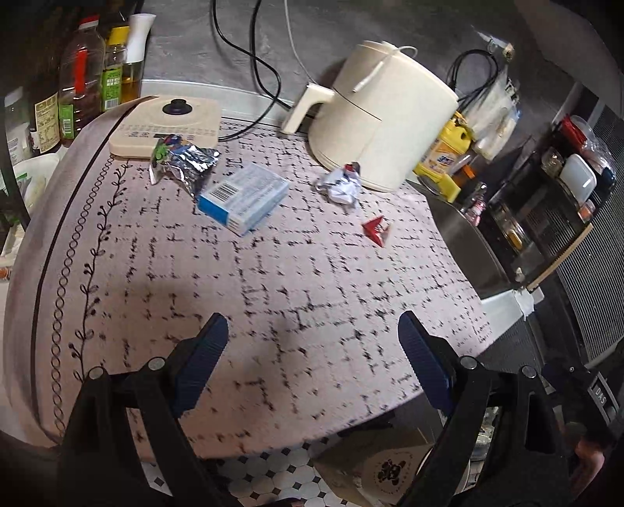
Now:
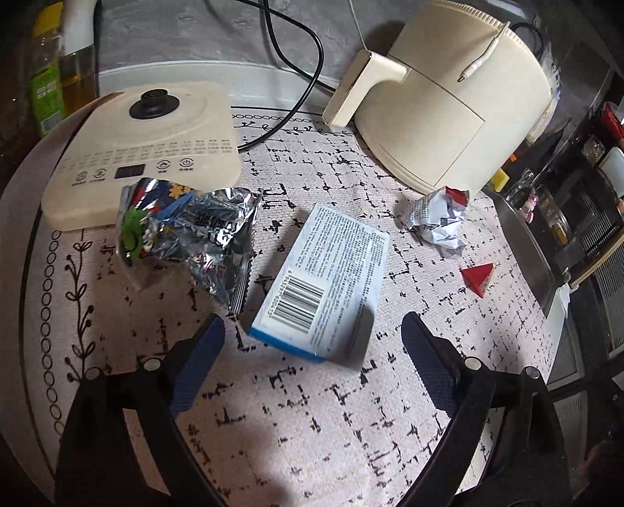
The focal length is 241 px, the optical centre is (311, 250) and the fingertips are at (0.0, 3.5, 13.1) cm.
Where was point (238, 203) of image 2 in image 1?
[211, 155]
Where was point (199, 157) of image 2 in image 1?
[197, 136]
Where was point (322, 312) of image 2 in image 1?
[234, 196]
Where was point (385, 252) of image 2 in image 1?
[284, 188]
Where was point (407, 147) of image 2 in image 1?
[325, 142]
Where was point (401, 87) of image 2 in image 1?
[330, 106]
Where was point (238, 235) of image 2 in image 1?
[207, 168]
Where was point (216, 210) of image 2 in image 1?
[199, 155]
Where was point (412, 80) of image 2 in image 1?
[335, 99]
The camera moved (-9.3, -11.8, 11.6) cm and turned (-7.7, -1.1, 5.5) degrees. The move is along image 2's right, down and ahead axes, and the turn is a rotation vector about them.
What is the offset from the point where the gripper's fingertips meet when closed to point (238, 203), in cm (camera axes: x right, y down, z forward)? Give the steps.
Same point in image 1: (211, 155)
Lens distortion: too large to triangulate
Estimated depth: about 14.7 cm
Right of the camera: about -4.7 cm
Down from the camera: about -3.0 cm
From the fingertips = (right, down, depth) - fingertips = (-4.7, -3.0, 14.7) - (0.0, 3.5, 13.1) = (-4.7, -6.5, 1.6) cm
Between the fingers? no
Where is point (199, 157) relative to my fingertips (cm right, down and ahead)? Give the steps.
Same point in image 1: (197, 136)
Lens distortion: too large to triangulate
Estimated depth: about 15.7 cm
Right of the camera: about -8.4 cm
Down from the camera: about -7.0 cm
From the fingertips = (right, down, depth) - fingertips = (-8.4, -7.0, 15.7) - (0.0, 3.5, 13.1) = (-8.4, -10.5, 2.6) cm
Between the fingers? no
